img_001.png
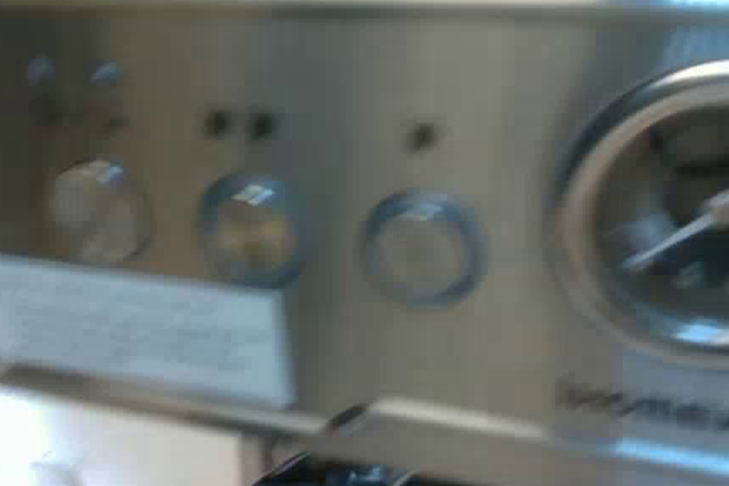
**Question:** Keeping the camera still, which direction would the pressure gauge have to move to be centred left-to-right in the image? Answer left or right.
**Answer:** left

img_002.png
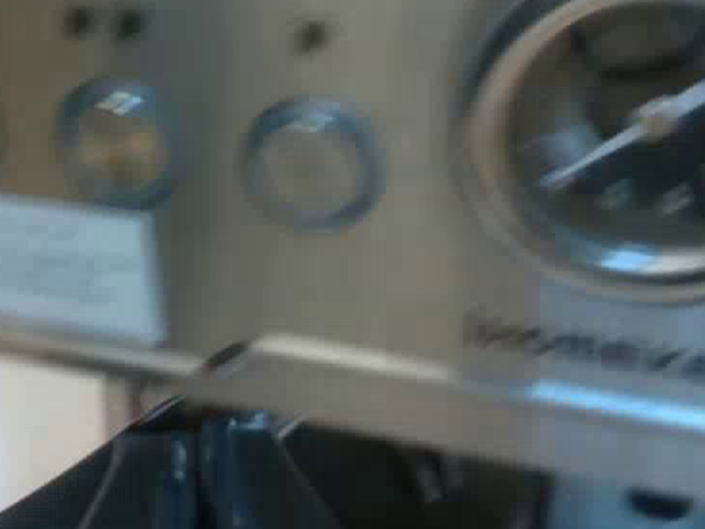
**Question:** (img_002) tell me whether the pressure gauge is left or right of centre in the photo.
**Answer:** right

